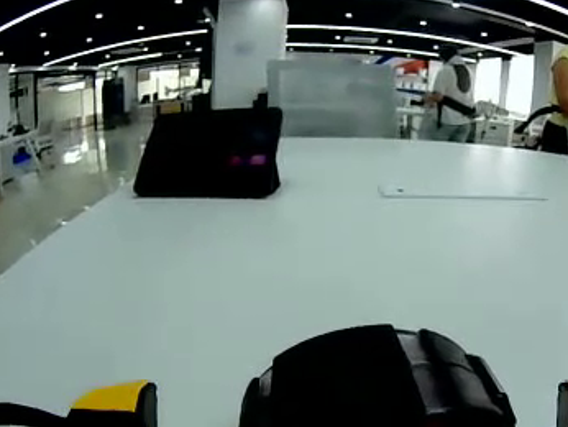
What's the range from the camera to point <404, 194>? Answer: Around 499 millimetres.
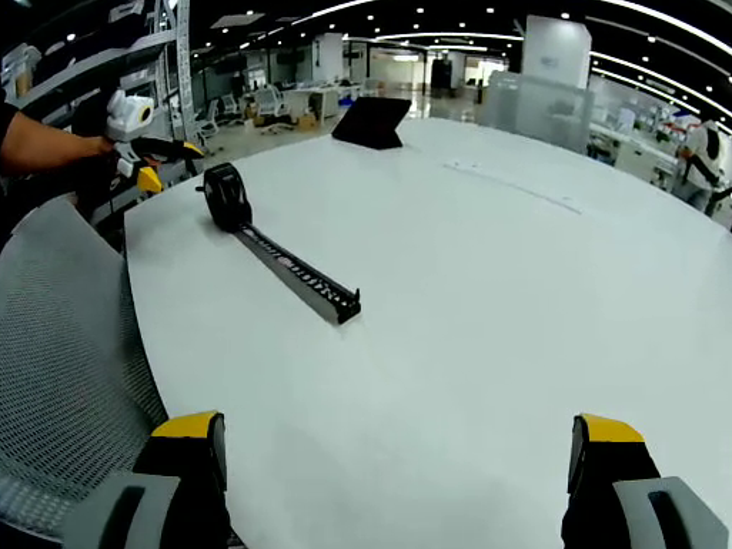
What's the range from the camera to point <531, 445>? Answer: Around 150 millimetres.
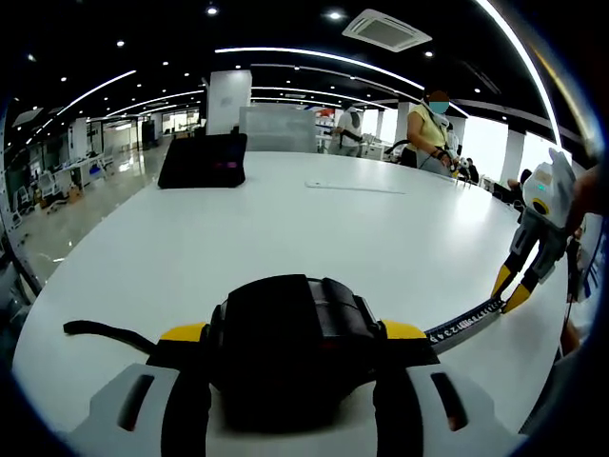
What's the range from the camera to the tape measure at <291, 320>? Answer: Around 65 millimetres.
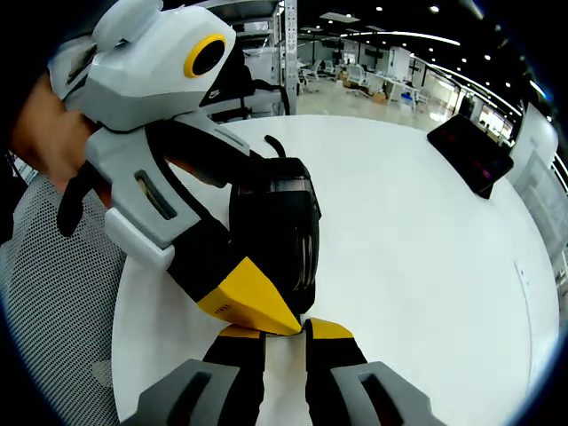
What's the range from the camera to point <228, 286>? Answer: Around 65 millimetres.
